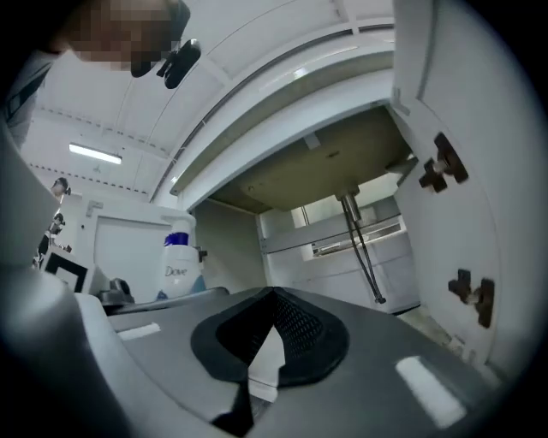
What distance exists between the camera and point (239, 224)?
1.826 ft

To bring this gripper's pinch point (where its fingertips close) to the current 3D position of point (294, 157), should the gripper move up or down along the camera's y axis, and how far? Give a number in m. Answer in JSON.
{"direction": "up", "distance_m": 0.181}

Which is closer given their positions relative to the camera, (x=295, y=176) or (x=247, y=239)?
(x=295, y=176)

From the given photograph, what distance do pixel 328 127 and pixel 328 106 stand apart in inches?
1.60

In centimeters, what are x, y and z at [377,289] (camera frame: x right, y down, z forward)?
(34.4, 22.8, 33.4)

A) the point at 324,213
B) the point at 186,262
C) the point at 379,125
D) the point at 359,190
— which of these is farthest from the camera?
the point at 324,213

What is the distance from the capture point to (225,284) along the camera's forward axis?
15.68 inches

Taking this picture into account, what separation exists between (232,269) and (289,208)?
0.307m

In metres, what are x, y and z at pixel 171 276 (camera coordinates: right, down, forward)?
(-0.099, 0.054, 0.101)

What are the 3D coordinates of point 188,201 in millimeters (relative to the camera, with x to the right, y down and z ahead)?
(-240, -56, 324)

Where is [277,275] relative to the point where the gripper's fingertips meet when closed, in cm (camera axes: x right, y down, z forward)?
(2.6, 22.1, 52.4)

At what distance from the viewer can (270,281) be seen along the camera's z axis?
614 millimetres

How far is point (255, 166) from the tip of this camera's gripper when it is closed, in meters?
0.236

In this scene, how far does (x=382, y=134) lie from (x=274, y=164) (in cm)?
23.3

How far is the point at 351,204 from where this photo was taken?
12.90 inches

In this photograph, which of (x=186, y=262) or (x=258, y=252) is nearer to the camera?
(x=186, y=262)

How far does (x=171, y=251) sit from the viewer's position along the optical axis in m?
0.113

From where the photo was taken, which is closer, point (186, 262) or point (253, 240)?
point (186, 262)

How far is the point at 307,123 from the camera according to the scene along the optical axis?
0.171 meters

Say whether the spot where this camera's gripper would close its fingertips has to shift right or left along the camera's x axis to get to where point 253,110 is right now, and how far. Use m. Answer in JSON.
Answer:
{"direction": "left", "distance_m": 0.032}

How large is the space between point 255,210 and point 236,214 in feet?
0.412

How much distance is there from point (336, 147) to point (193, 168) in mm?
351

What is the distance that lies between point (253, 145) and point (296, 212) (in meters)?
0.528

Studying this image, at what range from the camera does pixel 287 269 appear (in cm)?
61.2

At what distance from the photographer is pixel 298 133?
0.180 m

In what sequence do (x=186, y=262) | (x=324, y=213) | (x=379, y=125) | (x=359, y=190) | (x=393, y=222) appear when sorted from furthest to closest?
(x=324, y=213), (x=393, y=222), (x=359, y=190), (x=379, y=125), (x=186, y=262)

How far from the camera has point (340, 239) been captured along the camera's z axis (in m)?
0.633
